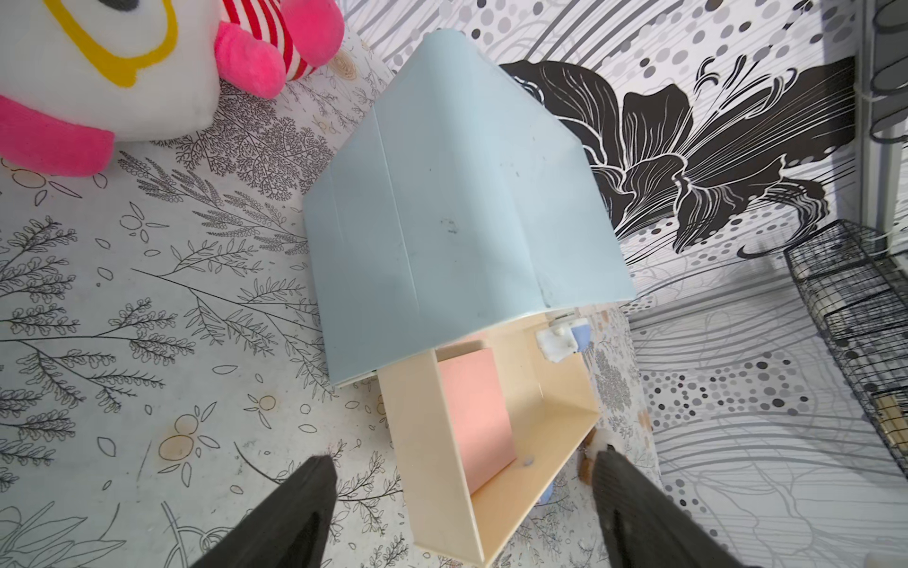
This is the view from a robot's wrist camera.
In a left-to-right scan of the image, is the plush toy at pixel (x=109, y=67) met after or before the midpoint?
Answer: Before.
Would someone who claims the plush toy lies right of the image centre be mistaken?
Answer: Yes.
